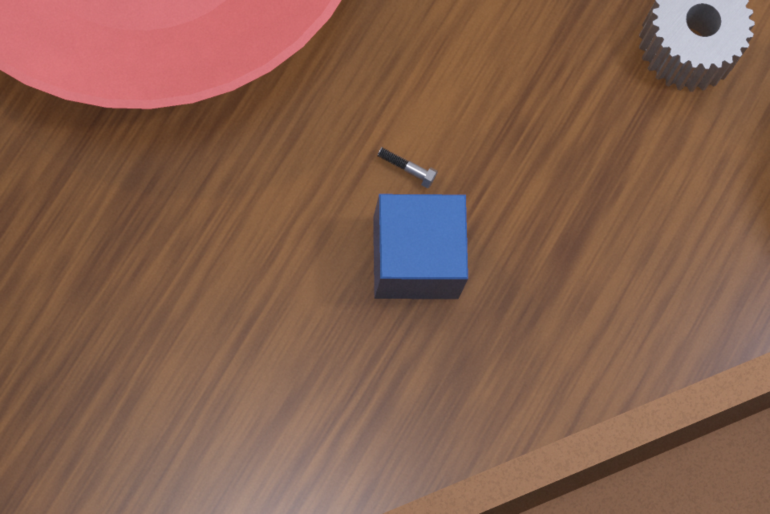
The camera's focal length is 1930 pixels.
- open gripper how much for the block? Round it. Tell me briefly.
- About 0.03 m across.
- Determine the distance from the block at pixel column 419, row 246 to the gear at pixel column 691, row 50. Round it. Answer in a sentence.
- It comes to 0.12 m.
- What's the camera depth reading for the bolt? Round it. Tell me briefly.
- Roughly 0.65 m from the viewpoint.
